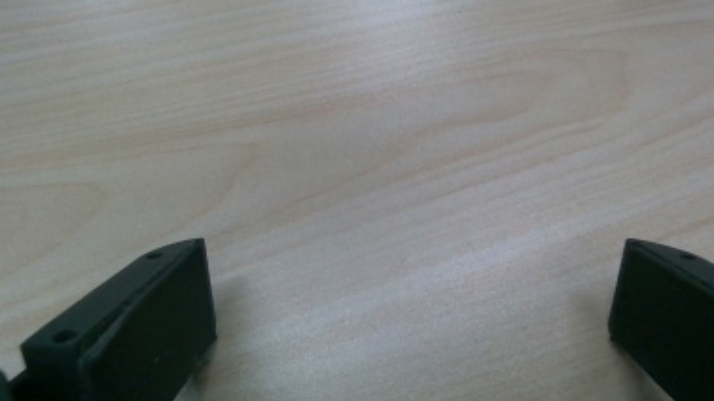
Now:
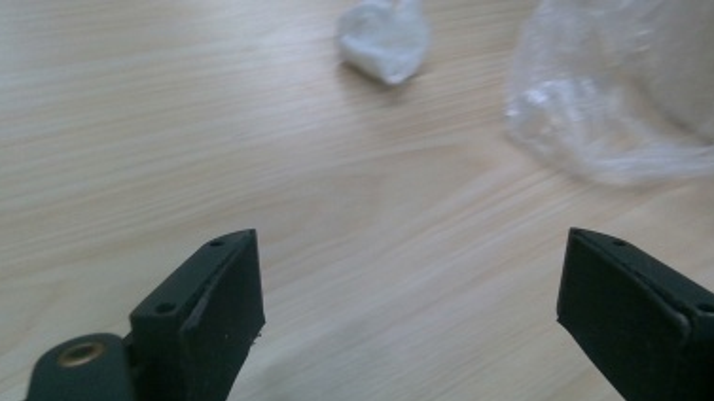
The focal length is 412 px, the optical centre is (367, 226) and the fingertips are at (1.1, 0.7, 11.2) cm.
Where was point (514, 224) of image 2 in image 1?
out of view
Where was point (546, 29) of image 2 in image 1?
out of view
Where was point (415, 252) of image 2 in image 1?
[687, 149]
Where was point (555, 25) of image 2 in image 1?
out of view
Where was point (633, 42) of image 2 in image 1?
out of view
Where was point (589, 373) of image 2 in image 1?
out of view
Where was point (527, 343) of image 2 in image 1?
out of view
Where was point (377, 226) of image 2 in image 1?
[631, 112]
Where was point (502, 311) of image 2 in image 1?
out of view
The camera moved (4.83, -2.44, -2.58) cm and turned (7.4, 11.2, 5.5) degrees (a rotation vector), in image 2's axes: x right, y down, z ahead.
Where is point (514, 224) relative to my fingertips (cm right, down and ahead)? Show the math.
Match in image 1: out of view, so can't triangulate
Depth ≈ 18.0 cm
Right of the camera = (x - centre x) * depth / focal length = (514 - 367) * 18.0 / 412 = 6.4 cm
Down from the camera = (y - centre y) * depth / focal length = (224 - 226) * 18.0 / 412 = -0.1 cm
From the fingertips = (right, down, depth) - fingertips = (6.4, -0.1, 18.0) - (1.1, 0.7, 11.2) = (5.3, -0.8, 6.8) cm
Is that point where the fingertips would close? no
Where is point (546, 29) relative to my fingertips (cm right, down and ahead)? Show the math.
Match in image 1: out of view, so can't triangulate
Depth ≈ 25.1 cm
Right of the camera ≈ 11.0 cm
Down from the camera ≈ -12.2 cm
From the fingertips = (right, down, depth) - fingertips = (11.0, -12.2, 25.1) - (1.1, 0.7, 11.2) = (9.9, -12.9, 13.9) cm
Is that point where the fingertips would close? no
